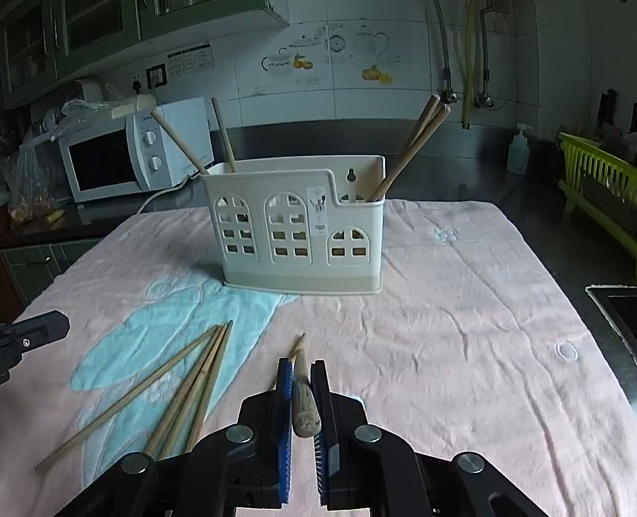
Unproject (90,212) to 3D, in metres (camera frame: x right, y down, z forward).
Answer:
(-0.680, -0.155, 0.840)

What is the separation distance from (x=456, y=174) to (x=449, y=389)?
2.511ft

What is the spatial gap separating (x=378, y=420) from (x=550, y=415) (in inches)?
5.96

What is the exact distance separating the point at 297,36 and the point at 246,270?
942 mm

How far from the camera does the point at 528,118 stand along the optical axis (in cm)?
88.9

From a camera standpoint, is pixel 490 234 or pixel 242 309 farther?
pixel 490 234

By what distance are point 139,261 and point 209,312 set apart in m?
0.214

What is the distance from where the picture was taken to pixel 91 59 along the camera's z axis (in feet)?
2.352

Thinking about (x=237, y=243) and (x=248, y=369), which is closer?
(x=248, y=369)

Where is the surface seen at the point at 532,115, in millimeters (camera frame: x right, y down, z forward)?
(700, -479, 866)

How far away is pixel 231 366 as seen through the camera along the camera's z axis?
0.954 feet

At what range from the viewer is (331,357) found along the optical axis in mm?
295

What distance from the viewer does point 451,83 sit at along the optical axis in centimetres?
95.9

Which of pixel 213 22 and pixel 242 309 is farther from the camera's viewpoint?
pixel 213 22

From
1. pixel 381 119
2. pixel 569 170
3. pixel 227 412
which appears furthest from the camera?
pixel 381 119

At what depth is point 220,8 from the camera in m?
0.653

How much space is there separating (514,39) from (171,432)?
4.409 ft

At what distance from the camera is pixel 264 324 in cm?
34.2

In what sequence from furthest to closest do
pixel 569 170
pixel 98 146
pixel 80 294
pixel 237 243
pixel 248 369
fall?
pixel 98 146, pixel 569 170, pixel 80 294, pixel 237 243, pixel 248 369

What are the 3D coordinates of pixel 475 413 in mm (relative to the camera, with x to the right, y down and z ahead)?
(127, 120, 226)

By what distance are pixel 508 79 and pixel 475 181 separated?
19.49 inches

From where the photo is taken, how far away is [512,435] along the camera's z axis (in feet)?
0.665

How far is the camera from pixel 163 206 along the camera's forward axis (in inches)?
29.72
